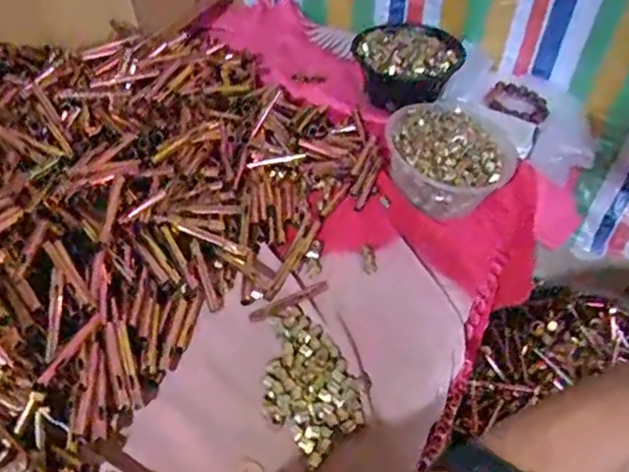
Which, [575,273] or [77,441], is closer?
[77,441]

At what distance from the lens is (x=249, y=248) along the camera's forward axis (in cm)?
68.1

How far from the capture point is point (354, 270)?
691 mm

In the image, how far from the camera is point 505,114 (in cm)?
89.9

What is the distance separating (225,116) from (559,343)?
2.391 feet

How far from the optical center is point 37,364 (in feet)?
1.715

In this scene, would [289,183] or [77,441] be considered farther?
[289,183]

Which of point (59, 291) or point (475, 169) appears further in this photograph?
point (475, 169)

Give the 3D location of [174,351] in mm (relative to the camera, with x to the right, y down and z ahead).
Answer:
(-136, 112, 583)

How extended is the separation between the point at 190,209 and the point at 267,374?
220mm

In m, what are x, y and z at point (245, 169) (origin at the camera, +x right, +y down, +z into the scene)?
(-0.087, -0.083, 0.753)

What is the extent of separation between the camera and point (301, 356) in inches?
23.41

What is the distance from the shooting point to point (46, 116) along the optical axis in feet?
2.388

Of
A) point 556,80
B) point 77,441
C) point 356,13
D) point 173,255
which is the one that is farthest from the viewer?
point 356,13

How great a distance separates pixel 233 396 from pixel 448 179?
347 millimetres

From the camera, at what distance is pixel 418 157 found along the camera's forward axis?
0.714 meters

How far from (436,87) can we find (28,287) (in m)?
0.595

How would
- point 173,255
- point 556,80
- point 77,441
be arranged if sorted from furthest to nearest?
1. point 556,80
2. point 173,255
3. point 77,441

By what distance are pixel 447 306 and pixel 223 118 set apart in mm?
355

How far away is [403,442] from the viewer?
0.536 meters

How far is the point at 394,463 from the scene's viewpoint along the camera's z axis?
0.517 meters

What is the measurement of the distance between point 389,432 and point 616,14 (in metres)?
0.452

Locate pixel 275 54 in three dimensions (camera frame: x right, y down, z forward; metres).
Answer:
(-0.070, -0.327, 1.085)
